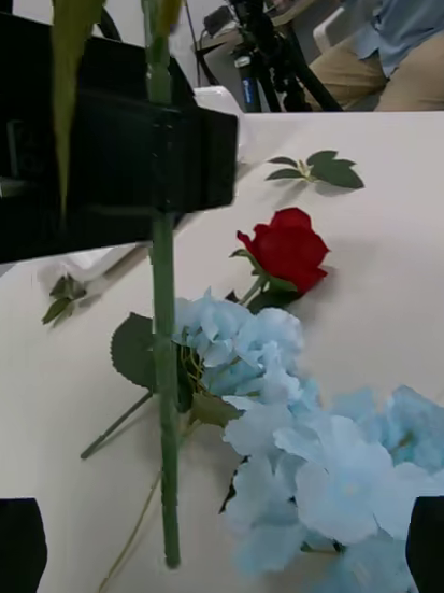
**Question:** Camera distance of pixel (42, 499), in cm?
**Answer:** It's about 39.3cm away.

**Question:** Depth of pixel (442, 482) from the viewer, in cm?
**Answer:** I'd estimate 18.4cm.

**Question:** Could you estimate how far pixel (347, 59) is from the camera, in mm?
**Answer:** Roughly 1325mm from the viewpoint.

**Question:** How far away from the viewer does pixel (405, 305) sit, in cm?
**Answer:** The depth is 34.9cm.

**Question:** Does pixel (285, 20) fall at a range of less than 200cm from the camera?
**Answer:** Yes.

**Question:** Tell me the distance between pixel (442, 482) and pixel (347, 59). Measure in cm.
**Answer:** They're about 143.8cm apart.

